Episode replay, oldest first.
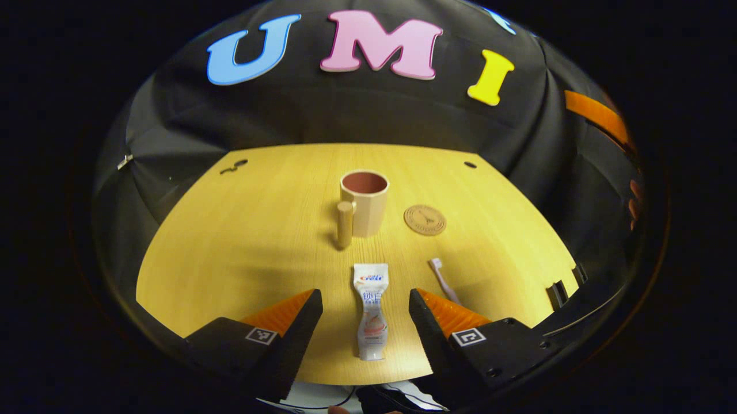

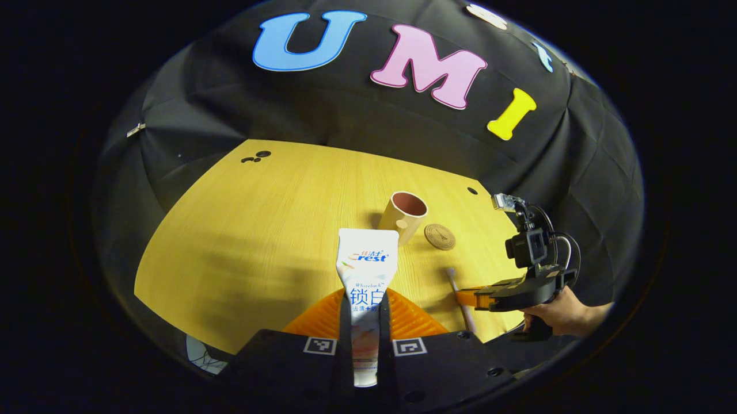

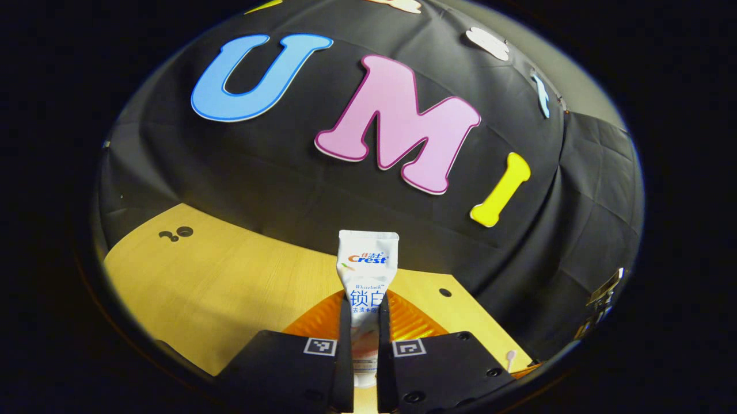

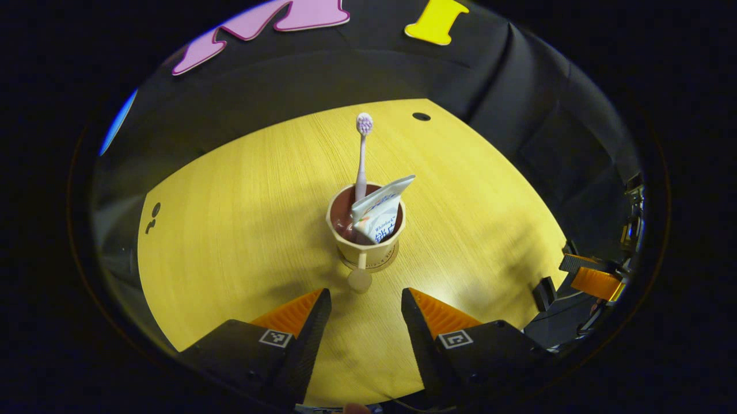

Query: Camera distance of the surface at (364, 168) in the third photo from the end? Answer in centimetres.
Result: 60.4 cm
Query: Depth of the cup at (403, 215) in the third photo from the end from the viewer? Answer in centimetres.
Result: 32.3 cm
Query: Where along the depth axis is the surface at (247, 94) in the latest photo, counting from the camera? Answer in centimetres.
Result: 26.8 cm
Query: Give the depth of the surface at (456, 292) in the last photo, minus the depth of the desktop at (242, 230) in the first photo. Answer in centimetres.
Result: -6.3 cm
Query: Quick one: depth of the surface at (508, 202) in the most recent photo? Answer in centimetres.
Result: 32.8 cm
